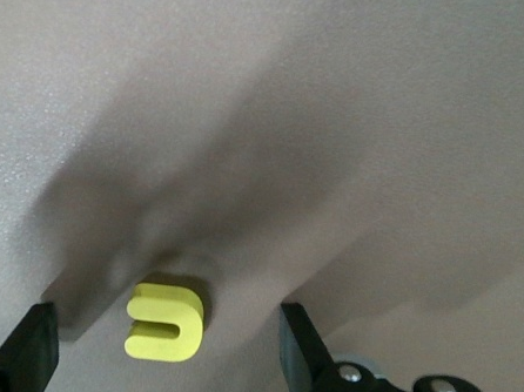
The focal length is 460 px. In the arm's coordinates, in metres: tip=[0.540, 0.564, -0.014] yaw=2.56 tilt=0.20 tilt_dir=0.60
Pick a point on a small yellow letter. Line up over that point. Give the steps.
Small yellow letter: pixel (165, 311)
Where the gripper would land: (167, 315)
Offset right in the picture ≈ 0.002 m
Offset up in the picture ≈ 0.017 m
Picture right, in the arm's axes = (cos(yaw), sin(yaw)) = (cos(2.56), sin(2.56)) = (-0.836, 0.549)
Picture up, in the arm's axes = (-sin(yaw), cos(yaw)) = (-0.549, -0.836)
Move = offset right * picture right + offset up * picture up = 0.002 * (-0.836, 0.549) + 0.017 * (-0.549, -0.836) = (-0.011, -0.013) m
New position = tip + move = (0.540, 0.564) + (-0.011, -0.013) = (0.529, 0.551) m
Length of the move = sqrt((-0.011)^2 + (-0.013)^2) = 0.017 m
Lined up to begin with (within 0.02 m)? 0.017 < 0.02, so yes
